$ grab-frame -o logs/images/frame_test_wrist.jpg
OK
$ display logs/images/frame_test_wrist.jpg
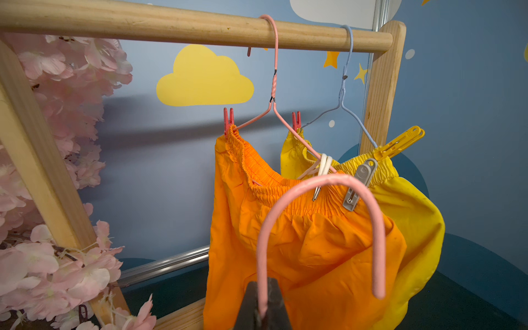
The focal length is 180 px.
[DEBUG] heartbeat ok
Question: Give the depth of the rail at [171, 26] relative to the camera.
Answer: 186 mm

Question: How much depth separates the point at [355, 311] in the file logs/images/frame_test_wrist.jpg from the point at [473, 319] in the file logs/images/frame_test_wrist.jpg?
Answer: 225 mm

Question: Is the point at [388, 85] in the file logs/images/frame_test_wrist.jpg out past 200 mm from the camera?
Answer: Yes

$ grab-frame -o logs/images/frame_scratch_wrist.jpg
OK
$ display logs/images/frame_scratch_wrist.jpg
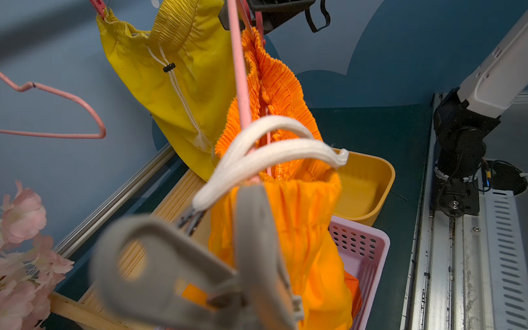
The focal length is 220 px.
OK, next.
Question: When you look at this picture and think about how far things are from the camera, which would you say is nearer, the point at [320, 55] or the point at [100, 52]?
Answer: The point at [100, 52]

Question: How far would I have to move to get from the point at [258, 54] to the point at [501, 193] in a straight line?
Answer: 504 mm

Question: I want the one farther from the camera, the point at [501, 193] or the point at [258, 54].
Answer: The point at [501, 193]

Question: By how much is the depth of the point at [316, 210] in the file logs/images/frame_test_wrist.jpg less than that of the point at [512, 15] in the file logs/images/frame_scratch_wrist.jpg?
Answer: 255 mm

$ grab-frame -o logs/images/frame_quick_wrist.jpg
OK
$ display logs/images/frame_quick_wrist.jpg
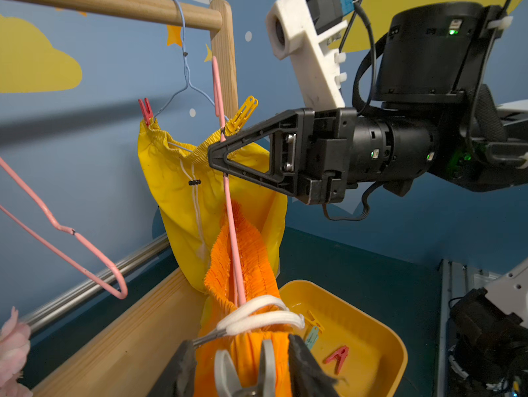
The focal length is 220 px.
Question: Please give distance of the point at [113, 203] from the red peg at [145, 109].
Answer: 258 mm

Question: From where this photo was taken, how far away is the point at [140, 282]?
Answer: 576 mm

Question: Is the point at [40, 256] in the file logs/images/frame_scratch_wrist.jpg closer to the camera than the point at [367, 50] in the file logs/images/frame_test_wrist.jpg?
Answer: Yes

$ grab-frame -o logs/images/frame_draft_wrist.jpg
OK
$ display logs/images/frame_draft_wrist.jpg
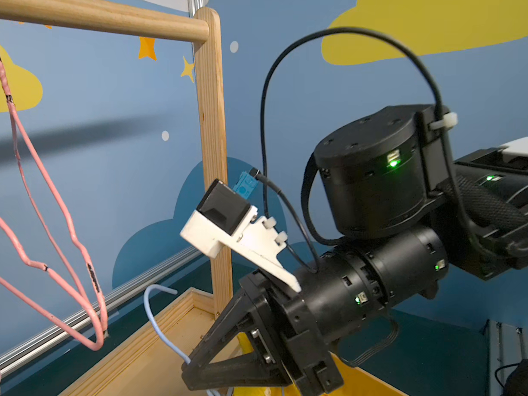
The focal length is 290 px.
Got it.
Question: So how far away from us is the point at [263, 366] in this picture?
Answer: 200 mm

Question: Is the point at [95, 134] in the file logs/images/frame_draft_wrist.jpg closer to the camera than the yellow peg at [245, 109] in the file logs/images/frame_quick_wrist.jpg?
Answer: No

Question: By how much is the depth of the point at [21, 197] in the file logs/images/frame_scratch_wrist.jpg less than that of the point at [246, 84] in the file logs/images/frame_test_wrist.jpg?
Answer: 301 mm

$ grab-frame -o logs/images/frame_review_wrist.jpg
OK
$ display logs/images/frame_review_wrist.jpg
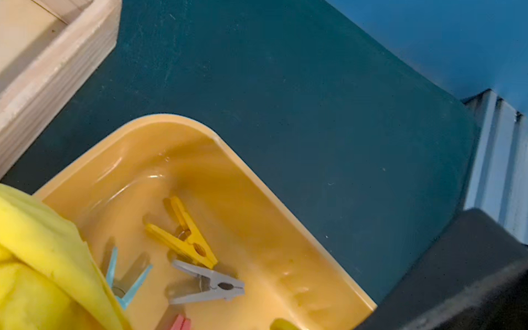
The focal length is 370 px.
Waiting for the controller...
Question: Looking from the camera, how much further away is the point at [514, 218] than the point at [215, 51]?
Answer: 87 mm

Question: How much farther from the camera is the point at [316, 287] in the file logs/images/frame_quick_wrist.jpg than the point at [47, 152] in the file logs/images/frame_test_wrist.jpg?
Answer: 328 mm

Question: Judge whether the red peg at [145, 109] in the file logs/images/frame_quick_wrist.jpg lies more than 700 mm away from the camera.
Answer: No

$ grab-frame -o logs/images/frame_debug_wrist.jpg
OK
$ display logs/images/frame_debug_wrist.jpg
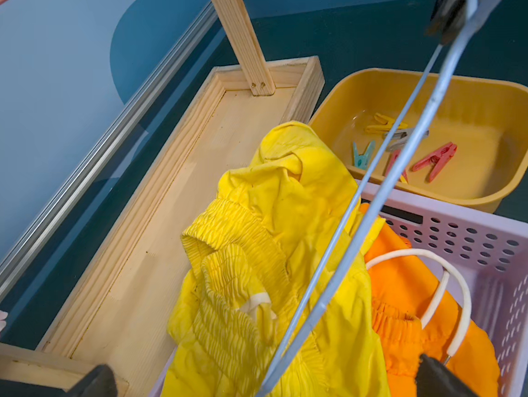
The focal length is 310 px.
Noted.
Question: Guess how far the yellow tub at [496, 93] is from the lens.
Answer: 355 mm

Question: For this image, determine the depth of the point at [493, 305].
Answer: 300 mm

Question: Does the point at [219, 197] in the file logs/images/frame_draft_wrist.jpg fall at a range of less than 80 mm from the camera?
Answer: No

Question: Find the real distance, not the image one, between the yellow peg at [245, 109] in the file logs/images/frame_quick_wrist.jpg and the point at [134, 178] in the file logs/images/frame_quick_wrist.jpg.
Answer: 415 mm

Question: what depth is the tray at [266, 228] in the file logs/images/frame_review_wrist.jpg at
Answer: 265 mm

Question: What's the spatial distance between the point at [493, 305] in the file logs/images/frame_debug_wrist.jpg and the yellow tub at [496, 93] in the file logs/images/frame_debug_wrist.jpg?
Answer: 222 mm

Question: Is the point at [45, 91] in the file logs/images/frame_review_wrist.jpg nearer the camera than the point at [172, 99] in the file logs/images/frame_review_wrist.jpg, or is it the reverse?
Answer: The point at [45, 91] in the file logs/images/frame_review_wrist.jpg

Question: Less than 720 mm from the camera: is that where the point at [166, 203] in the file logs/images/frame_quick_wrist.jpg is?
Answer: Yes

